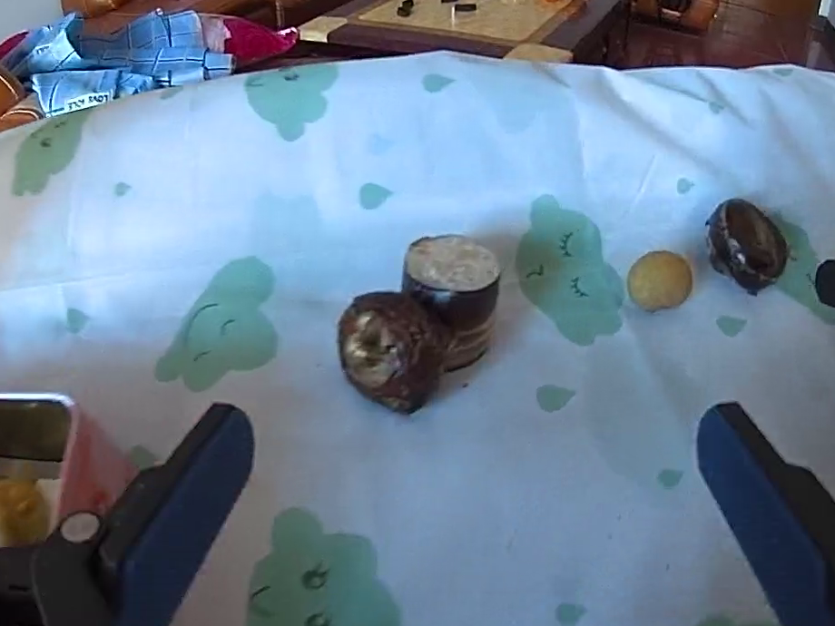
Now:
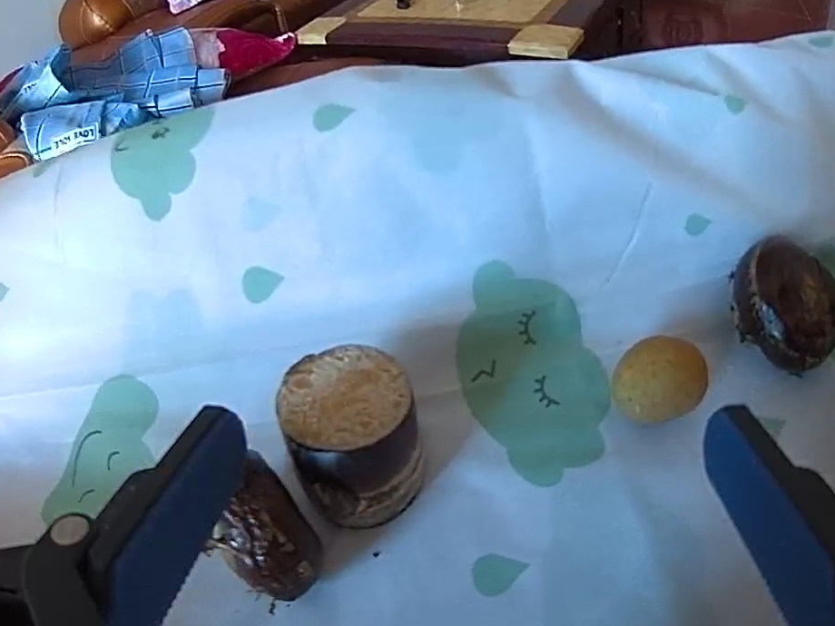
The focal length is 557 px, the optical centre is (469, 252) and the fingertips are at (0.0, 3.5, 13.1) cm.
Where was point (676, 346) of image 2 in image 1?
[671, 259]
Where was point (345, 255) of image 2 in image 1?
[440, 179]
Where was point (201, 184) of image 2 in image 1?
[331, 118]
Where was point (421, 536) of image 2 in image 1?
[496, 373]
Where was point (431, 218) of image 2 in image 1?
[504, 161]
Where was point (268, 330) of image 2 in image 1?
[378, 229]
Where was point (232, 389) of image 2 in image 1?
[351, 272]
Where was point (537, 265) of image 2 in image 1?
[576, 201]
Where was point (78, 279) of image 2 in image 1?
[206, 182]
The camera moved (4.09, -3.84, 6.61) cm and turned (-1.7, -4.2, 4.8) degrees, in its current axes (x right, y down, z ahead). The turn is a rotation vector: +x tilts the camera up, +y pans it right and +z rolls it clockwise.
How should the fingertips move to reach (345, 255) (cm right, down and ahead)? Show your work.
Same point in image 1: (440, 179)
Lens distortion: small
Corrected for the turn = (440, 179) rotated by (1.7, 4.2, -4.8) degrees = (474, 163)
Disparity in x = 474 - 345 = 129 px
Pixels from centre = 474 - 469 = 5 px
Depth = (focal length · move right - pixels from centre · move ahead) / disparity = (557 · 4.09 - 5 · 6.61) / 129 = (2278.13 - 33.05) / 129 = 2245.08 / 129 = 17.4 cm
Right of the camera = (x - centre x) · depth / focal length = (345 - 469) · 17.4 / 557 = -3.9 cm
Down from the camera = (y - centre y) · depth / focal length = (255 - 252) · 17.4 / 557 = 0.1 cm
From the fingertips = (right, down, depth) - fingertips = (-3.9, 0.1, 17.4) - (0.0, 3.5, 13.1) = (-3.9, -3.4, 4.3) cm
Would closing now pinch that exact spot? no
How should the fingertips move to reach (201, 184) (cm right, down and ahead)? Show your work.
Same point in image 1: (331, 118)
Lens distortion: too large to triangulate
Depth ≈ 17.0 cm
Right of the camera ≈ -9.0 cm
Down from the camera ≈ -2.3 cm
From the fingertips = (right, down, depth) - fingertips = (-9.0, -2.3, 17.0) - (0.0, 3.5, 13.1) = (-9.0, -5.8, 3.9) cm
Would closing now pinch that exact spot? no
